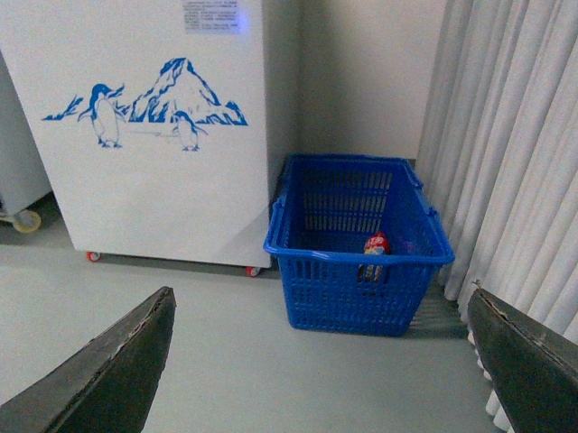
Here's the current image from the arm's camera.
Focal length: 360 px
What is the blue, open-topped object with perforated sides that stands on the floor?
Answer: A plastic basket
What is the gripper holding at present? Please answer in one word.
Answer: Nothing
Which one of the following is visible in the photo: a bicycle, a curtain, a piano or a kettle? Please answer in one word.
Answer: Curtain
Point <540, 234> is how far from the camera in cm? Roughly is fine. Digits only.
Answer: 53
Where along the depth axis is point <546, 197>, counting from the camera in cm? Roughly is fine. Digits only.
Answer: 51
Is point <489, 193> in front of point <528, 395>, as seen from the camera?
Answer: nope
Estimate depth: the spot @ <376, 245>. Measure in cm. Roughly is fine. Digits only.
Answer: 94
